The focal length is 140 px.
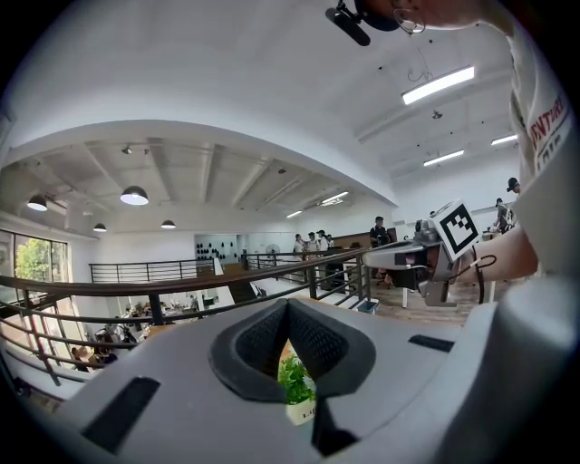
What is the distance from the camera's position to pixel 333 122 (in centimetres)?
214.3

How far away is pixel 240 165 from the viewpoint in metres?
3.719

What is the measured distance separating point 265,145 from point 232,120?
0.381m

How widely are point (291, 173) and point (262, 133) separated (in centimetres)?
325.3

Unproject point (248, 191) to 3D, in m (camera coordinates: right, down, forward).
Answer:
(-1.529, -1.591, 5.082)

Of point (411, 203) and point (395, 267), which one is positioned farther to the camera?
point (411, 203)

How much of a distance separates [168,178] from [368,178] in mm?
5594

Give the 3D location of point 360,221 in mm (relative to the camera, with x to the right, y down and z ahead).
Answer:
(2847, -433, 5027)

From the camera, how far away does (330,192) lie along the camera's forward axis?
5.253 meters

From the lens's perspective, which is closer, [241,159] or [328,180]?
[241,159]

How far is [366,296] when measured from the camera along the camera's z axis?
6.240 ft

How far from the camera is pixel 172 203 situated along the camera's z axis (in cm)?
459.3

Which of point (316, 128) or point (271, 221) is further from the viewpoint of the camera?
point (271, 221)

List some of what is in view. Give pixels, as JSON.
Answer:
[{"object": "flower", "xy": [294, 381]}]

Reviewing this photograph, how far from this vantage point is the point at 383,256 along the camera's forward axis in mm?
168

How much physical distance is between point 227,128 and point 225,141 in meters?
0.140

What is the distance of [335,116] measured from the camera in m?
2.197

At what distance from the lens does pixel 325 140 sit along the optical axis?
179.6cm
